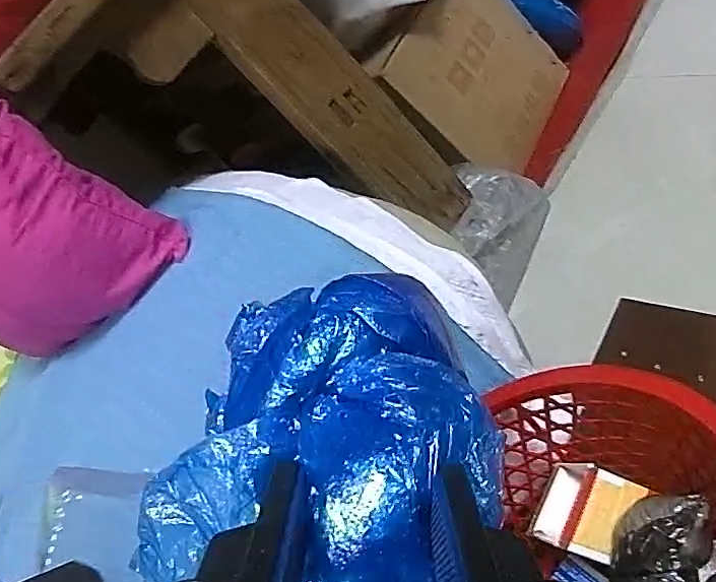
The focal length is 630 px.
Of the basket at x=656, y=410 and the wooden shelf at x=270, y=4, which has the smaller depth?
the basket
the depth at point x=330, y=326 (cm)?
roughly 14.3 cm
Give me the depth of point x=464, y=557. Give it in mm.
roughly 87 mm
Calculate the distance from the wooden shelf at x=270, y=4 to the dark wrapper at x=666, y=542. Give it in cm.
roughly 63.6 cm
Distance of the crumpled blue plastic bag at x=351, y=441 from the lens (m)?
roughly 0.124 m
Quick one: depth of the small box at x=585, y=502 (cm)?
roughly 31.0 cm
